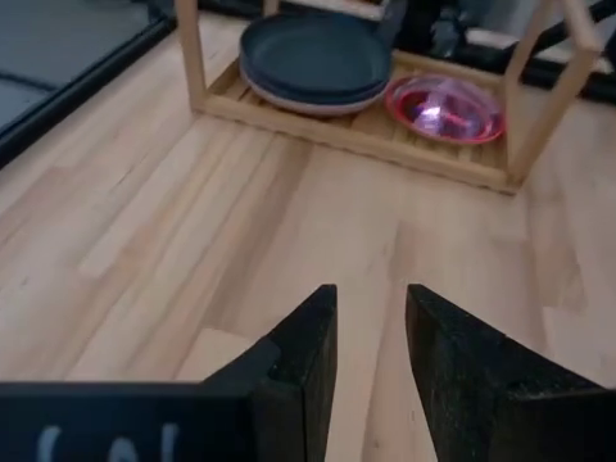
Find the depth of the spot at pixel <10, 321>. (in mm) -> It's about 319 millimeters away.
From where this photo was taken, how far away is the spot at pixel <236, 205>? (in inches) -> Roughly 16.3 inches from the viewpoint.
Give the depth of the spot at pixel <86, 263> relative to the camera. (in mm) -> It's about 358 millimeters away.
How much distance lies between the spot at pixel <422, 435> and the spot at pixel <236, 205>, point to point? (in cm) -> About 26.1 centimeters.
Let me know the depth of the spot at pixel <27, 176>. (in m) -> I'd say 0.419 meters.
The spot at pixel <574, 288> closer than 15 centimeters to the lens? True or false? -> False.
